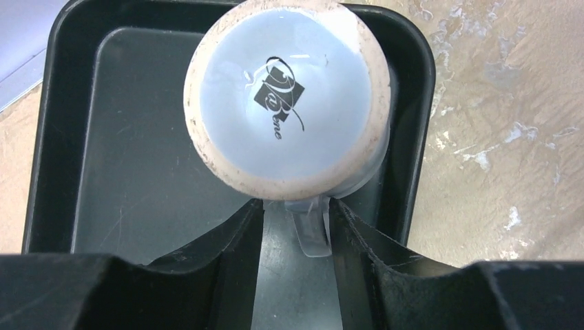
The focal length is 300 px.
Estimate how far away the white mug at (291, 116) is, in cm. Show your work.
Physical span ≈ 7.2 cm
Edges: (230, 185), (368, 30)
Apparent span = √((368 - 230)² + (185 - 30)²) = 208 px
Distance = focal length · physical span / apparent span = 300 · 7.2 / 208 = 10.4 cm
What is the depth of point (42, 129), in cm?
19.5
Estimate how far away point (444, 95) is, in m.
0.174
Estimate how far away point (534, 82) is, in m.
0.166
